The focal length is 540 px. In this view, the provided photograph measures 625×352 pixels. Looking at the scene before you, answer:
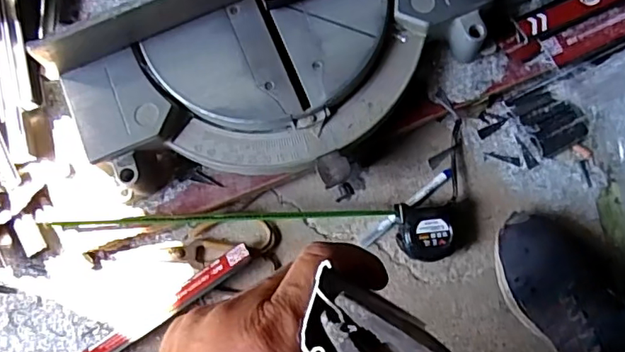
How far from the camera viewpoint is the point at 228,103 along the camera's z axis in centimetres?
57.6

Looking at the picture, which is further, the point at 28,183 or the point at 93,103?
the point at 28,183

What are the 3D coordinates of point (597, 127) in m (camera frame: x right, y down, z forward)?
(0.301, -0.051, 0.576)

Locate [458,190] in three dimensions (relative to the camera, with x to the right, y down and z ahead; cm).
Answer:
(17.9, 1.8, 67.0)

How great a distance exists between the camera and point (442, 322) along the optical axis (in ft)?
2.110

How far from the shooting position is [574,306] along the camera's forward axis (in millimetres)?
571

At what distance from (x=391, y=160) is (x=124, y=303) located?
1.217 feet

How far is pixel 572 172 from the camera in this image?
2.198 ft

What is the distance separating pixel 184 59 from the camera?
589 mm

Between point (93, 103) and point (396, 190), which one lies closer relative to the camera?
point (93, 103)

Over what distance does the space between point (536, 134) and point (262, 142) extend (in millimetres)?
337

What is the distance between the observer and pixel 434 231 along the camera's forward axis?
62.0cm

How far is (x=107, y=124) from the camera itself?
57.7cm

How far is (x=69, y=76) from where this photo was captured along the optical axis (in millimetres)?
585

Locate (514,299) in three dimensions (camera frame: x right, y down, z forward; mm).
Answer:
(229, 139, 621)

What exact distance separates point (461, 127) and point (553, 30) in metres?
0.150

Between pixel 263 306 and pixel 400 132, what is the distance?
19.32 inches

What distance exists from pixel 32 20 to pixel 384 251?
515 millimetres

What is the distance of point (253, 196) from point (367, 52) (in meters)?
0.221

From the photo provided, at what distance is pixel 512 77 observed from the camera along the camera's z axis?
656 mm

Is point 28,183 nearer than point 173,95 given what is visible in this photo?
No
